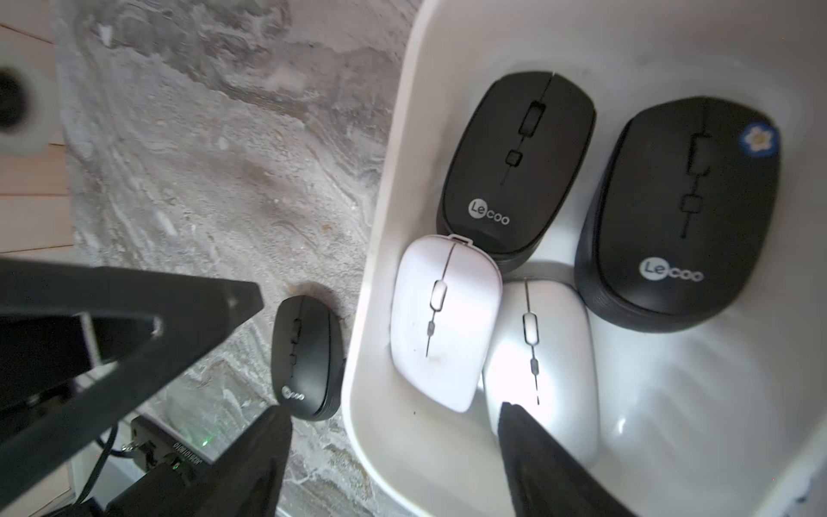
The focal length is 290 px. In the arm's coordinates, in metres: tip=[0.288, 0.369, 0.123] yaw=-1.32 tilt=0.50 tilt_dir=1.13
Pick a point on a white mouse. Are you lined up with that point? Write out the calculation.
White mouse: pixel (443, 322)
Going straight down, the gripper lands at: (446, 338)
Gap right in the image ≈ -0.001 m
Gap up in the image ≈ 0.008 m
Image right, in the arm's axes = (cos(yaw), sin(yaw)) = (cos(-1.32), sin(-1.32)) = (0.248, -0.969)
Image up, in the arm's axes = (-sin(yaw), cos(yaw)) = (0.969, 0.248)
Move = gap right · image right + gap up · image up = -0.001 · (0.248, -0.969) + 0.008 · (0.969, 0.248) = (0.008, 0.003) m
Target = tip + move = (0.288, 0.369) + (0.008, 0.003) = (0.296, 0.372) m
Length of the move = √(0.008² + 0.003²) = 0.009 m
Lined up (within 0.02 m)? 0.009 < 0.02, so yes
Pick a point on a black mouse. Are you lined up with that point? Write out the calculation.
Black mouse: pixel (306, 357)
Going straight down, the gripper lands at: (446, 338)
Gap right in the image ≈ -0.107 m
Gap up in the image ≈ -0.039 m
Image right, in the arm's axes = (cos(yaw), sin(yaw)) = (cos(-1.32), sin(-1.32)) = (0.248, -0.969)
Image up, in the arm's axes = (-sin(yaw), cos(yaw)) = (0.969, 0.248)
Move = gap right · image right + gap up · image up = -0.107 · (0.248, -0.969) + (-0.039) · (0.969, 0.248) = (-0.064, 0.094) m
Target = tip + move = (0.288, 0.369) + (-0.064, 0.094) = (0.224, 0.463) m
Length of the move = √((-0.064)² + 0.094²) = 0.114 m
Lined up (within 0.02 m)? 0.114 ≥ 0.02, so no
